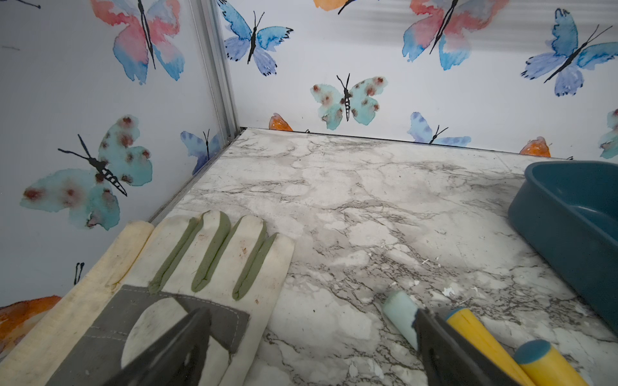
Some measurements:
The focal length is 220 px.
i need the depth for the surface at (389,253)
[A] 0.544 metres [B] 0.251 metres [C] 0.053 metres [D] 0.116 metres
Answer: [B]
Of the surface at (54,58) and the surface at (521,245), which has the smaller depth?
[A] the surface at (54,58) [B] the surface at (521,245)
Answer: [A]
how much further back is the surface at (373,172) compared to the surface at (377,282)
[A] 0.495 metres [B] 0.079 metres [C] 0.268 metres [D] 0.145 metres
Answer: [D]
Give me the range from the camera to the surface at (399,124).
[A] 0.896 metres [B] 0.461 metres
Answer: [B]
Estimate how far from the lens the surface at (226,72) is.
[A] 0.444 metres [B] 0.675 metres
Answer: [A]
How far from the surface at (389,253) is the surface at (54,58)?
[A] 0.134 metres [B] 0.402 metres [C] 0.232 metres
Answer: [B]
